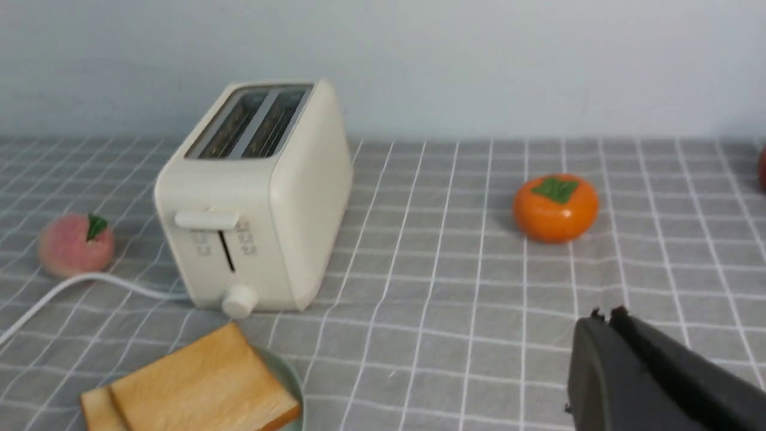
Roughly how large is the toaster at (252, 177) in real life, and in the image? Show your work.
Physical size ≈ 24.7 cm
Edge pixels: (240, 83), (269, 311)
Size in the image = √((269 - 240)² + (311 - 83)²) = 230 px
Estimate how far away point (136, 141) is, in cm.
92.1
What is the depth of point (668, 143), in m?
0.753
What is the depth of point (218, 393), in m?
0.434
